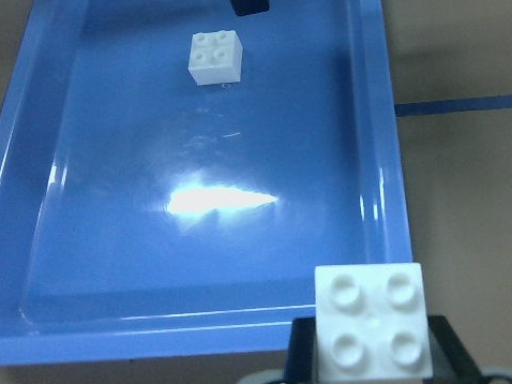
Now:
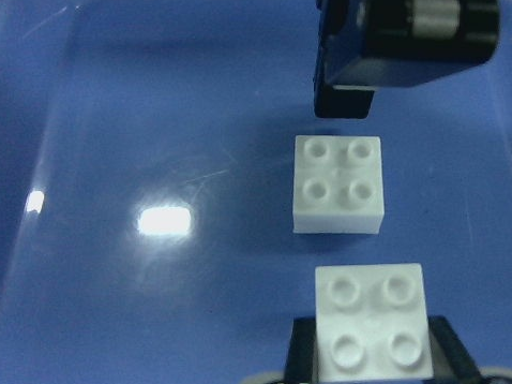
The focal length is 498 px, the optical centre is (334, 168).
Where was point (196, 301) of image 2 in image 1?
[149, 121]
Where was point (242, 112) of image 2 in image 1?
[176, 32]
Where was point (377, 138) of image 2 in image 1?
[231, 30]
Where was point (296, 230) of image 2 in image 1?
[197, 83]
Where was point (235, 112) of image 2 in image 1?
[172, 32]
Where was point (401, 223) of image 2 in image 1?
[253, 76]
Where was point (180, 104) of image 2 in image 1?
[144, 32]
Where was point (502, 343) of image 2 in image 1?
[297, 125]
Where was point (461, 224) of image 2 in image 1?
[285, 73]
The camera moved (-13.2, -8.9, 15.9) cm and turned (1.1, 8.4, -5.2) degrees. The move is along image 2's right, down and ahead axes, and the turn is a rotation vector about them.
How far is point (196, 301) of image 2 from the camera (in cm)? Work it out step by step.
In image 1: (149, 121)
Lens distortion: small
With the camera's turn undone = (149, 121) rotated by (-1.1, -8.4, 5.2) degrees = (66, 107)
Shift in y = 107 − 301 = -194 px
Pixels from centre = 107 − 168 = -61 px
Depth = (focal length × move down − pixels from centre × move ahead) / shift = (498 × (-8.9) − (-61) × 15.9) / (-194) = (-4432.2 − (-969.9)) / (-194) = -3462.3 / (-194) = 17.8 cm
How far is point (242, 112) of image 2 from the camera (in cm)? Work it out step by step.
In image 1: (176, 32)
Lens distortion: small
With the camera's turn undone = (176, 32) rotated by (-1.1, -8.4, 5.2) degrees = (106, 17)
Shift in x = 106 − 242 = -136 px
Pixels from centre = 106 − 334 = -228 px
Depth = (focal length × move right − pixels from centre × move ahead) / shift = (498 × (-13.2) − (-228) × 15.9) / (-136) = (-6573.6 − (-3625.2)) / (-136) = -2948.4 / (-136) = 21.7 cm
